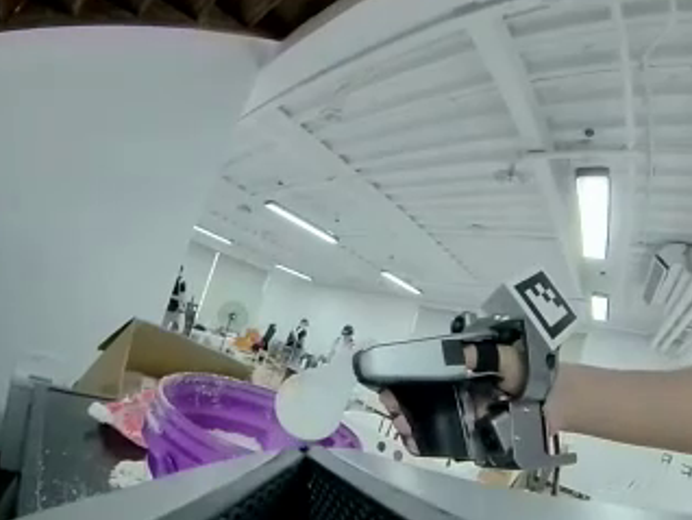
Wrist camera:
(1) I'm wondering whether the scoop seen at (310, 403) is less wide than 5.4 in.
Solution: yep
